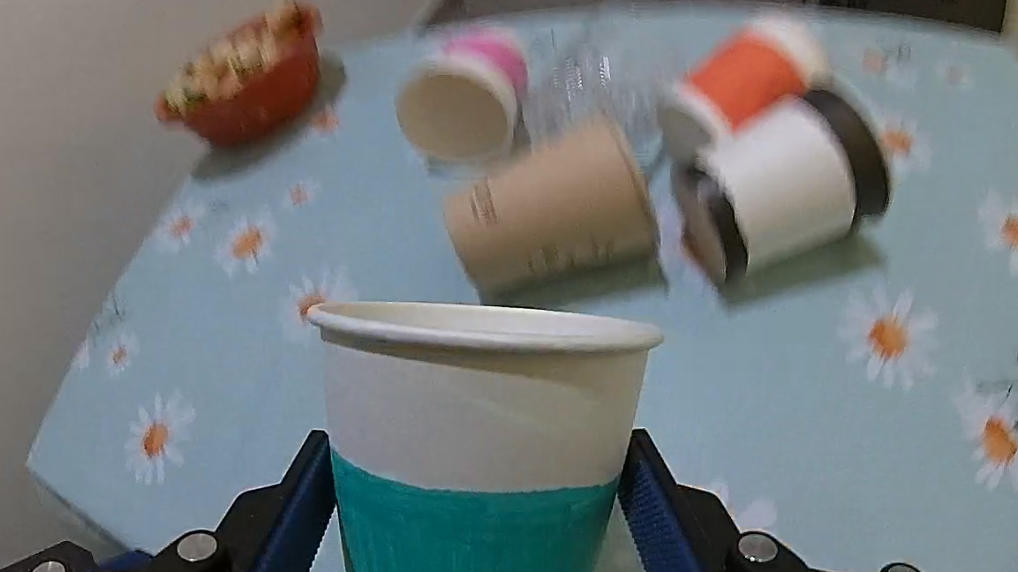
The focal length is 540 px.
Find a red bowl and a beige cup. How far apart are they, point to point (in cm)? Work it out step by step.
Red bowl: at (271, 98), depth ≈ 42.3 cm
Beige cup: at (570, 206), depth ≈ 22.3 cm
Difference across the image ≈ 25.7 cm
Depth difference = 42.3 - 22.3 = 20.0 cm
Total distance = √(difference across the image² + depth difference²) = √(25.7² + 20.0²) = 32.6 cm
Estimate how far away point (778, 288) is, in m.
0.226
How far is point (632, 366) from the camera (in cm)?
9.2
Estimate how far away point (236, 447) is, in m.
0.267
